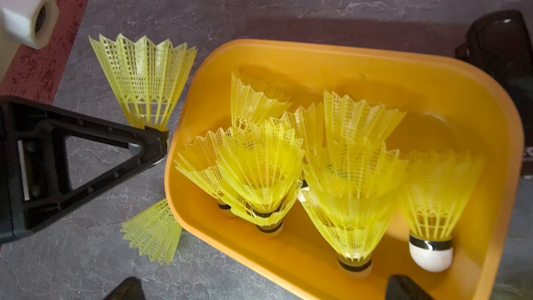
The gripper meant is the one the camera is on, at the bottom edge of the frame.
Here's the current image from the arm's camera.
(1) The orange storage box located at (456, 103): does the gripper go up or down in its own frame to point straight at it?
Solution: up
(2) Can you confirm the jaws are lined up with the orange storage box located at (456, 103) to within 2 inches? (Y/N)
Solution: N
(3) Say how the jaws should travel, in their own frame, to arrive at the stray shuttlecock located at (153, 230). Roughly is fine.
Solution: 5 inches to the left, 4 inches down and 6 inches forward
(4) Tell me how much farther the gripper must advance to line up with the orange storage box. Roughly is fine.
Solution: 5 inches
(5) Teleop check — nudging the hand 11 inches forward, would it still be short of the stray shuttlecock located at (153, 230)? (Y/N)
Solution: N
